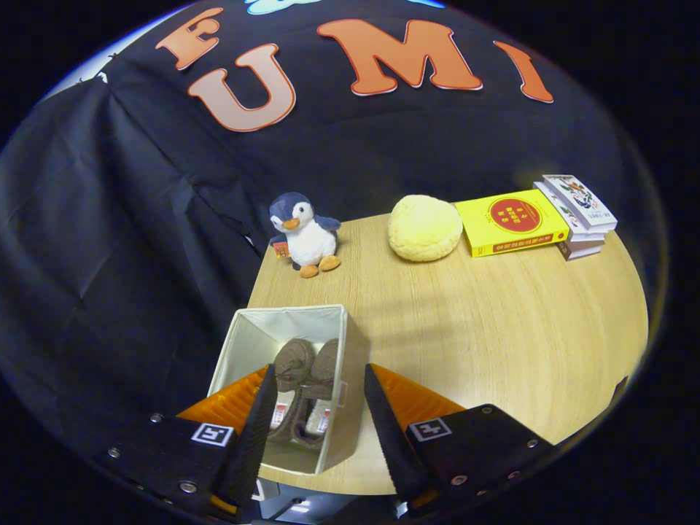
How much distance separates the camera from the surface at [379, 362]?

38.7 centimeters.

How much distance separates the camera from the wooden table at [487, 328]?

36.6 centimeters.

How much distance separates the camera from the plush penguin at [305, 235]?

52.6 centimeters.

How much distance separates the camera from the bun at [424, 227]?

44.2 centimeters.

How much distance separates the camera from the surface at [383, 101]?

46.8 centimeters.

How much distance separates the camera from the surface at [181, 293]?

67.6 centimeters.

